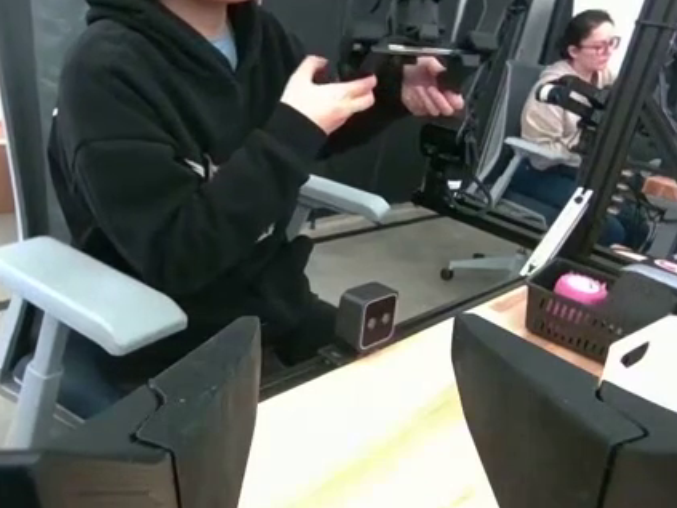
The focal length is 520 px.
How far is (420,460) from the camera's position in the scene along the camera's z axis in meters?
0.362

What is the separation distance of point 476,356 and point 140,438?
0.195 ft

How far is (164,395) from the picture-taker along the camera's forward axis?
0.231 feet

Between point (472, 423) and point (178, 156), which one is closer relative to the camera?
point (472, 423)

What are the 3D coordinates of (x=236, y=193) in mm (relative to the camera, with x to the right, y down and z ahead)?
(-105, -62, 532)

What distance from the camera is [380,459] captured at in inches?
14.10

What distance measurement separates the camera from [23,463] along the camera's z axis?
3.4 centimetres

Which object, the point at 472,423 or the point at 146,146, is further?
the point at 146,146

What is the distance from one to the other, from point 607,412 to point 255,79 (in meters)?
0.638

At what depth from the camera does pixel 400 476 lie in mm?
346

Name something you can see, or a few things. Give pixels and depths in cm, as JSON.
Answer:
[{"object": "person", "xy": [210, 148], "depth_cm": 59.0}, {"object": "pink roll", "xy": [581, 287], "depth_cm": 52.3}]

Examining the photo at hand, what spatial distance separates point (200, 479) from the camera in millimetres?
67

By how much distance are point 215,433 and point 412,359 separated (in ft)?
1.366

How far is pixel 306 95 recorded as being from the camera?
1.800 feet

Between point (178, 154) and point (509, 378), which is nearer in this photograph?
point (509, 378)

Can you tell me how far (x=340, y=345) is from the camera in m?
0.455

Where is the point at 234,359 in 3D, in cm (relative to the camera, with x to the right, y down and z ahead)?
(-1.7, 1.7, 8.4)
